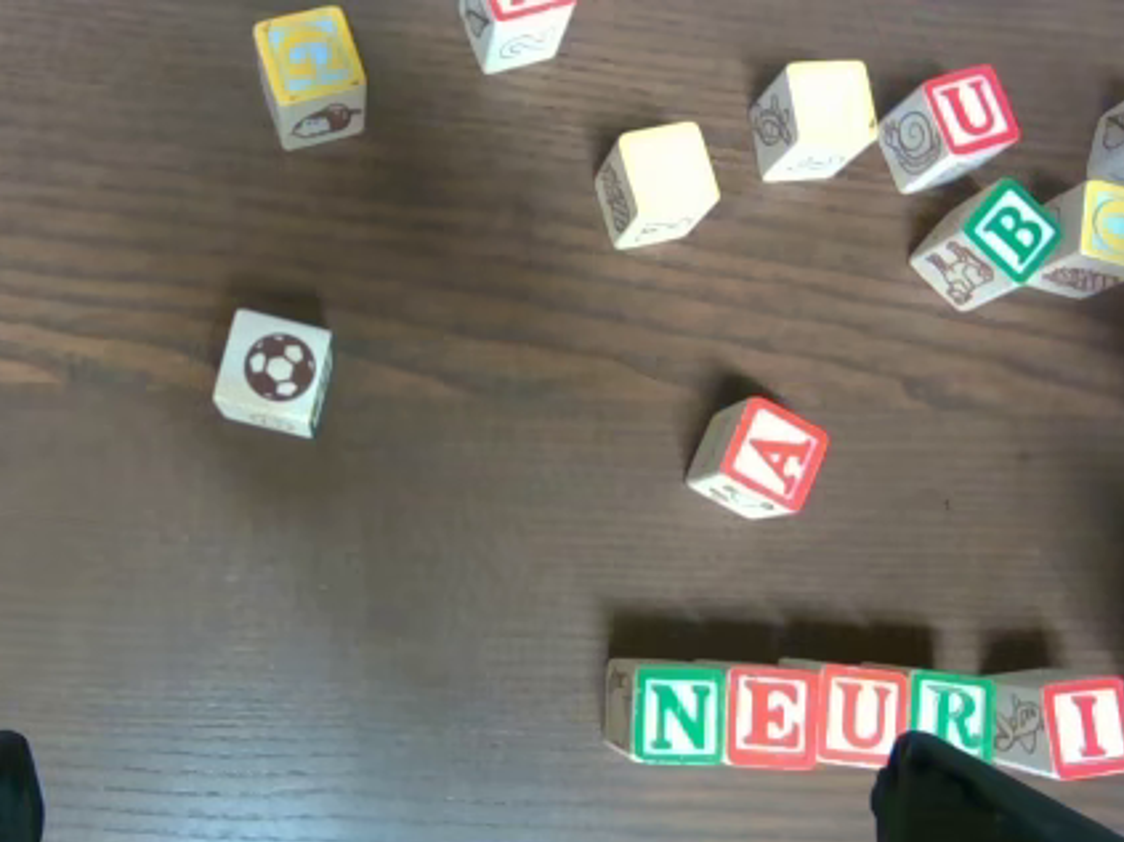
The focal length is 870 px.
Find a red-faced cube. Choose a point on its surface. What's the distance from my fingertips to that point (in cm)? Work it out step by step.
Where the fingertips would meet: pixel (441, 784), depth ≈ 9.5 cm
Red-faced cube: pixel (758, 455), depth ≈ 27.9 cm
Forward = object depth − fingertip depth = 27.9 − 9.5 = 18.4 cm
Right of the fingertips ≈ 10.1 cm
Down from the fingertips ≈ -4.1 cm
Total distance = √(forward² + right² + down²) = √(18.4² + 10.1² + (-4.1)²) = 21.4 cm
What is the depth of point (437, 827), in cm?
28.2
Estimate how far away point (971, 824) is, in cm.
7.6
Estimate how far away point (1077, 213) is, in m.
0.31
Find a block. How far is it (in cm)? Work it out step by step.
Pixel: (304, 43)
Edges: (264, 88), (362, 66)
Span in the image = √((362 − 264)² + (88 − 66)²) = 100 px
Real span ≈ 3.3 cm
Depth = focal length × real span ÷ span in the image = 870 × 3.3 ÷ 100 = 28.7 cm
